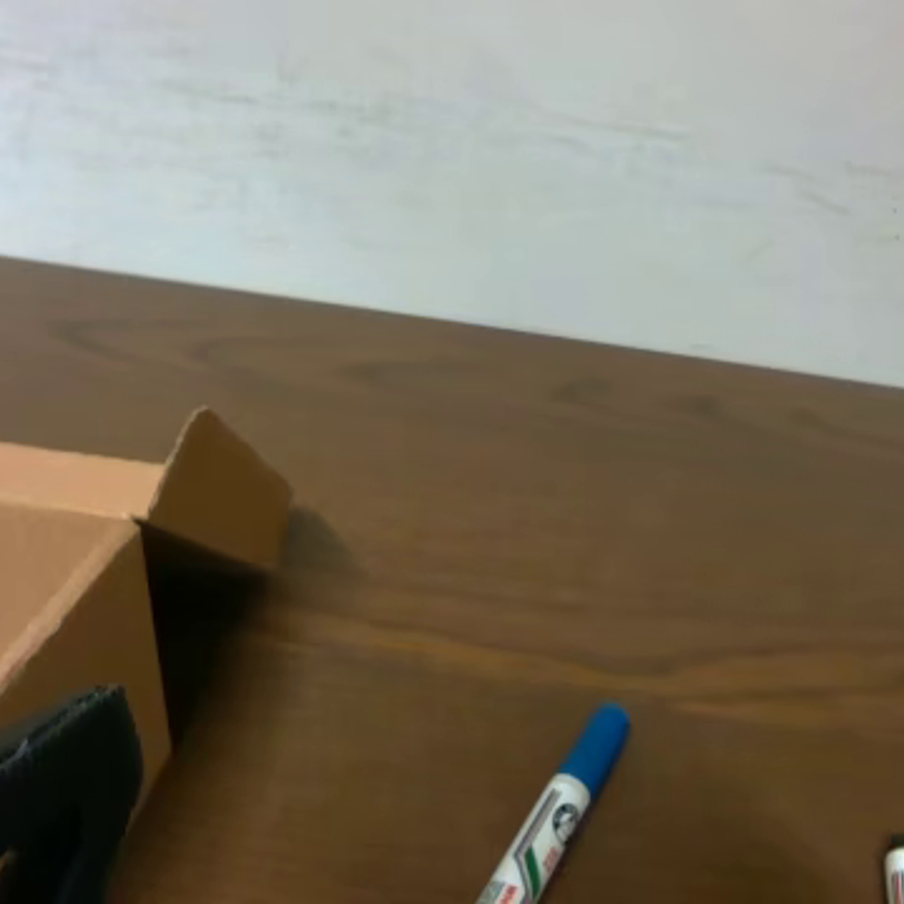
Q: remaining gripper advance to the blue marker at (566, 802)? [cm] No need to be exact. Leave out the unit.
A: 12
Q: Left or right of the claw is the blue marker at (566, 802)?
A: right
